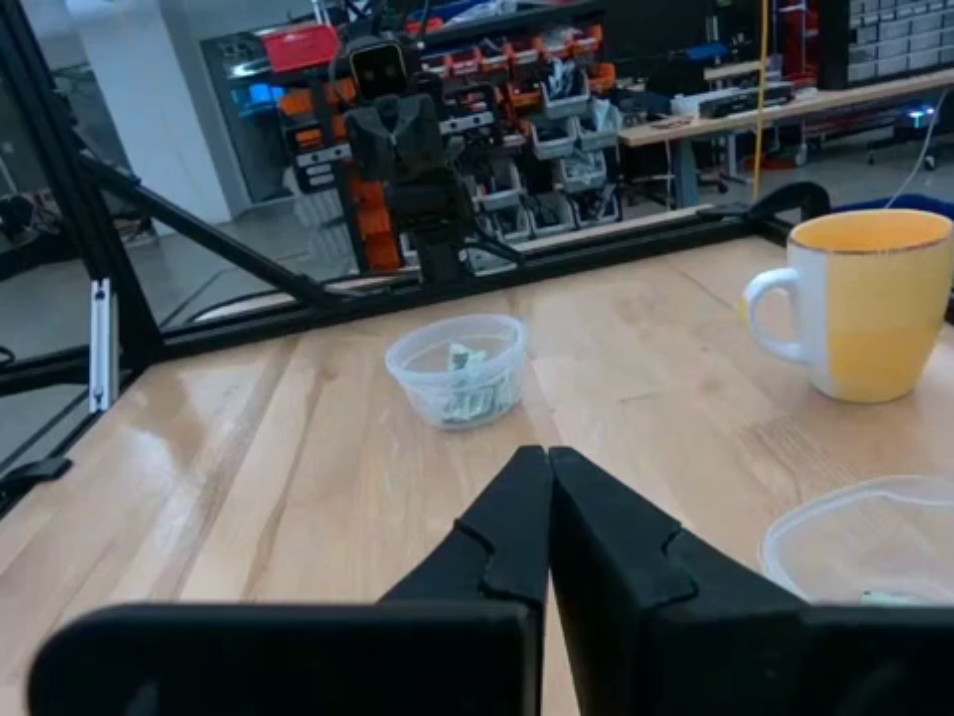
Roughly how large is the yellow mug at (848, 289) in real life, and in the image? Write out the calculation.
True size ≈ 12.1 cm
Edges: (831, 393), (861, 211)
Size in pixels = √((861 − 831)² + (393 − 211)²) = 184 px
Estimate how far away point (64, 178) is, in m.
0.657
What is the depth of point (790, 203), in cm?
73.3
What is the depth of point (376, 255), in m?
2.733
